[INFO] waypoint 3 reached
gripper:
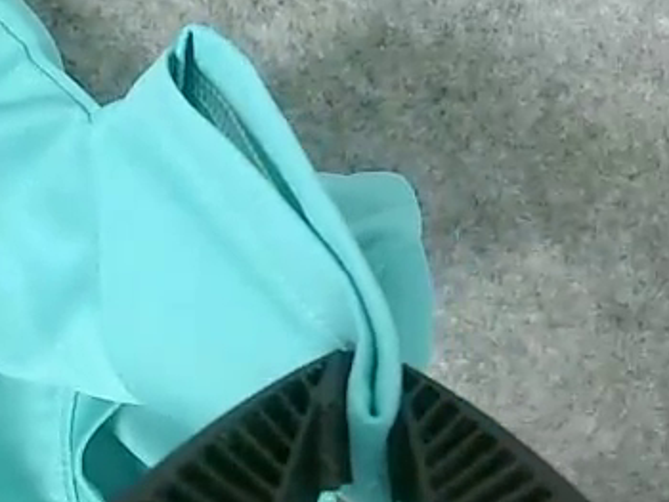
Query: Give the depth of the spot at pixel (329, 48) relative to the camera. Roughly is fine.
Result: 25 cm.
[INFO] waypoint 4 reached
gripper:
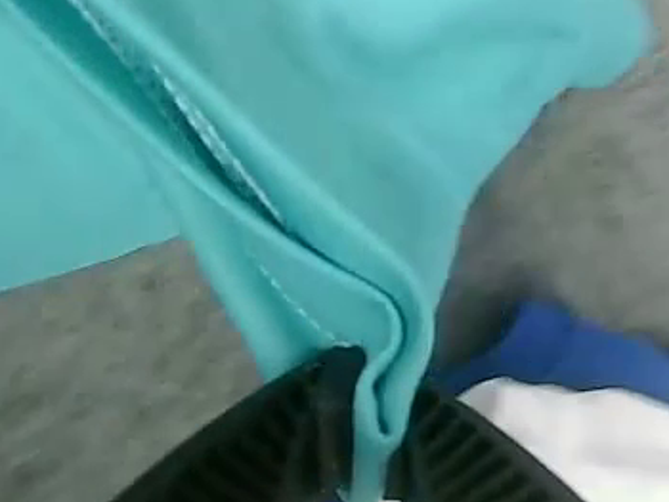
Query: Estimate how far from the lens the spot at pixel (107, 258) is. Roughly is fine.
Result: 23 cm.
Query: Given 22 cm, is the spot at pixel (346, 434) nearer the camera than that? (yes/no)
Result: Yes.
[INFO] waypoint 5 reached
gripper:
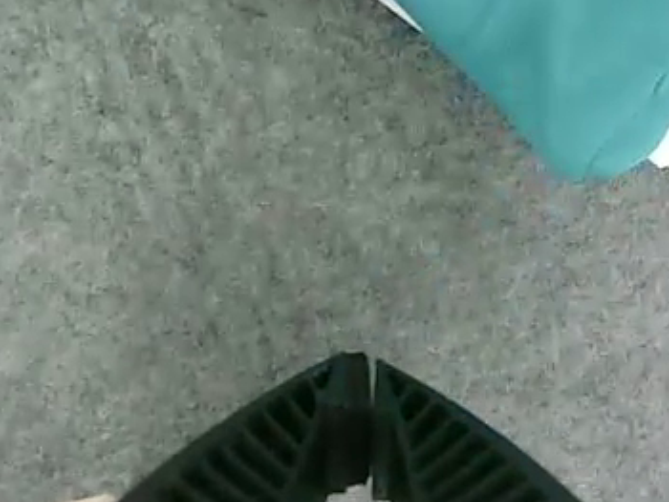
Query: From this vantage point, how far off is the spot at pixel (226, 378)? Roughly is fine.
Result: 25 cm.
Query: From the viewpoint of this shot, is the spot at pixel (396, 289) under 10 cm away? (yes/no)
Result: No.
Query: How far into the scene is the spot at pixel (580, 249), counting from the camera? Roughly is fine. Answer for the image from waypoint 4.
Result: 28 cm.
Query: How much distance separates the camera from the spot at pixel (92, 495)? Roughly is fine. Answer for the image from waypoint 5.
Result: 26 cm.
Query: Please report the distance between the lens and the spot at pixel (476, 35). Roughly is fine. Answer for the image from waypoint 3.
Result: 25 cm.
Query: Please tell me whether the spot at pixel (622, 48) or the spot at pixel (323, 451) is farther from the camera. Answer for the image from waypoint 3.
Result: The spot at pixel (622, 48).
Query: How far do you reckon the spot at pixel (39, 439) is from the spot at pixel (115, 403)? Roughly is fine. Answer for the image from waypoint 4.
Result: 2 cm.
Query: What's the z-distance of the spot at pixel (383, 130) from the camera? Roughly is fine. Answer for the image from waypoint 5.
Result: 23 cm.
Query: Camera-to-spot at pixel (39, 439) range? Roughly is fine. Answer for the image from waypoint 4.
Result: 25 cm.
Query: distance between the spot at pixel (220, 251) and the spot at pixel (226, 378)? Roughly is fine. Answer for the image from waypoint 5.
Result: 4 cm.
